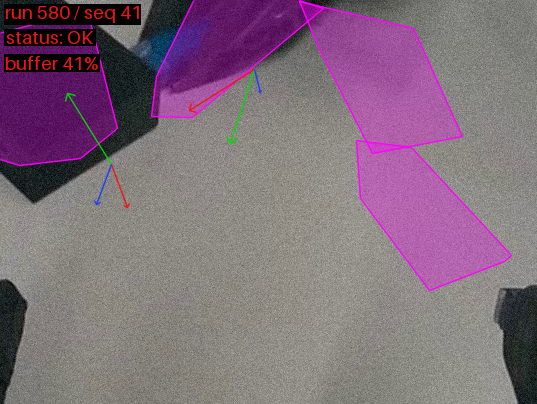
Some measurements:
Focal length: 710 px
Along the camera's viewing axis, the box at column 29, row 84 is 6.8in out.
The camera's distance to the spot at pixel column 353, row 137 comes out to 8.0in.
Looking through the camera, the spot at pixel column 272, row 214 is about 7.2in away.
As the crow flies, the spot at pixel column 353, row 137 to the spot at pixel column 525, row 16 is 3.8in.
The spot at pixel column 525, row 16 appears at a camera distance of 10.2in.
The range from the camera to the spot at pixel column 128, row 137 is 7.3in.
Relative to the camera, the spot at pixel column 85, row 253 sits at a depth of 6.5in.
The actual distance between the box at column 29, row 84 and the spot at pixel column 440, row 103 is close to 4.8in.
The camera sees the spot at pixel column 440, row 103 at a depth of 8.7in.
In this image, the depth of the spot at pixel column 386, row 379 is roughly 6.3in.
